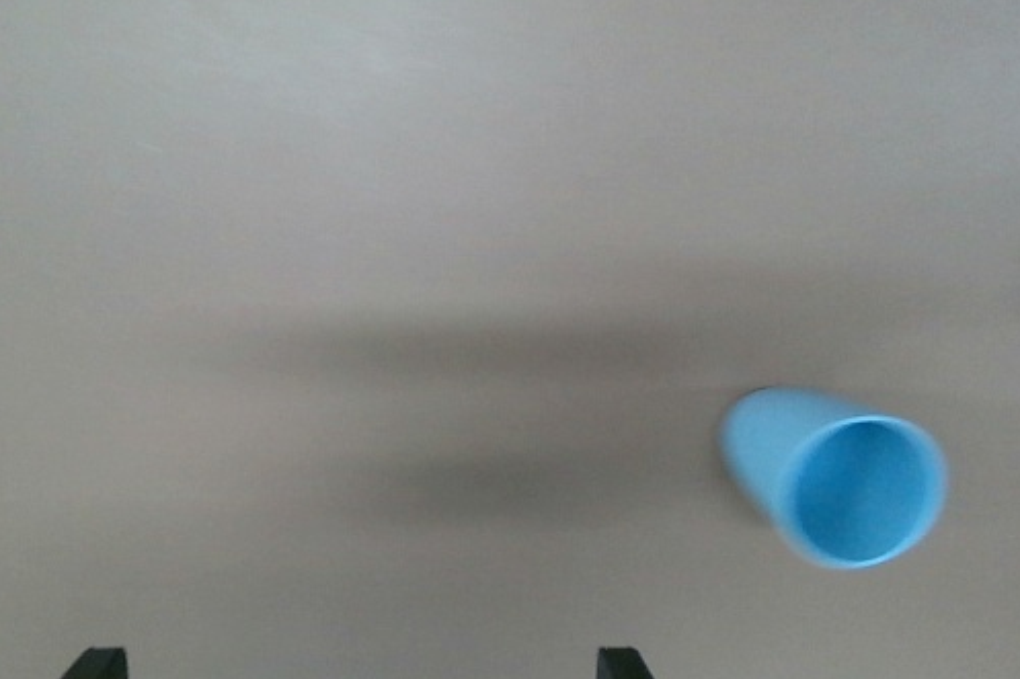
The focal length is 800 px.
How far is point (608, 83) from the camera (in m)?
0.430
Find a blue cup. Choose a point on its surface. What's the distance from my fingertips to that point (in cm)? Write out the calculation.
Where the fingertips would meet: pixel (364, 664), depth ≈ 16.4 cm
Blue cup: pixel (848, 478), depth ≈ 45.0 cm
Forward = object depth - fingertip depth = 45.0 - 16.4 = 28.6 cm
Right of the fingertips ≈ 25.7 cm
Down from the fingertips ≈ 0.3 cm
Total distance = √(forward² + right² + down²) = √(28.6² + 25.7² + 0.3²) = 38.5 cm
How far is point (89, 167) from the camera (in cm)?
43.7
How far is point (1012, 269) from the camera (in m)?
0.465
